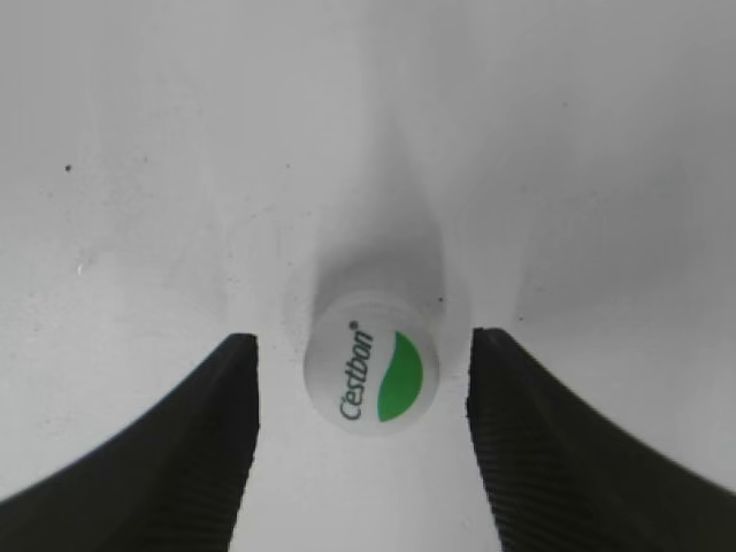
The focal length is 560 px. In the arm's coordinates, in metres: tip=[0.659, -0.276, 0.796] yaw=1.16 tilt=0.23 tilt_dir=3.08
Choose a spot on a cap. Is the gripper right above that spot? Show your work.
Cap: pixel (373, 358)
Going straight down, the gripper lands at: (365, 372)
Gap right in the image ≈ 0.001 m
Gap up in the image ≈ 0.003 m
Image right, in the arm's axes = (cos(yaw), sin(yaw)) = (cos(1.16), sin(1.16)) = (0.399, 0.917)
Image up, in the arm's axes = (-sin(yaw), cos(yaw)) = (-0.917, 0.399)
Move = gap right × image right + gap up × image up = 0.001 × (0.399, 0.917) + 0.003 × (-0.917, 0.399) = (-0.002, 0.002) m
Goal = tip + move = (0.659, -0.276) + (-0.002, 0.002) = (0.657, -0.274) m
Length of the move = √((-0.002)² + 0.002²) = 0.003 m
Lined up (within 0.02 m)? 0.003 < 0.02, so yes
